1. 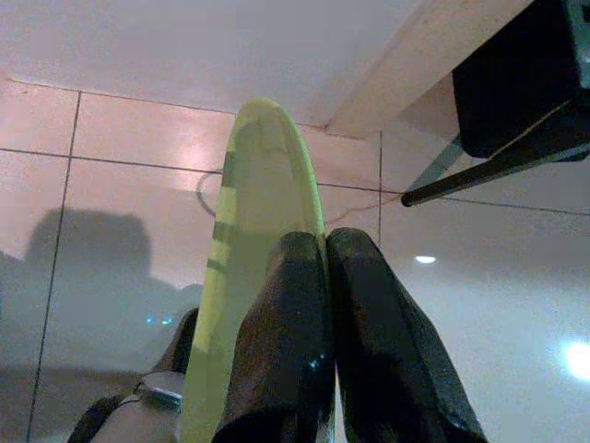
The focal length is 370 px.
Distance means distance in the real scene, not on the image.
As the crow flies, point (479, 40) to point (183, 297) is 56 cm.
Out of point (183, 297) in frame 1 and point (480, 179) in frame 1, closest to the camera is point (480, 179) in frame 1.
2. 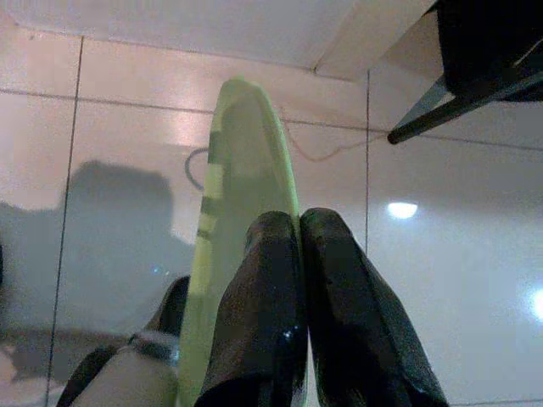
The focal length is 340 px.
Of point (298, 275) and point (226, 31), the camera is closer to point (298, 275).
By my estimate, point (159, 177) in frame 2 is 60 cm from the camera.
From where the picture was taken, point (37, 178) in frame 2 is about 57 cm away.
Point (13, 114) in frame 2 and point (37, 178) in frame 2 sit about 11 cm from each other.
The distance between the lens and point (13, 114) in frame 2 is 57 cm.
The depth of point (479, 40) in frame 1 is 46 cm.
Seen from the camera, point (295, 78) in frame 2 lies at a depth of 66 cm.
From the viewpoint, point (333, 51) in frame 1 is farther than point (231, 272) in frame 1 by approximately 29 cm.
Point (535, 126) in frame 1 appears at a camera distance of 66 cm.
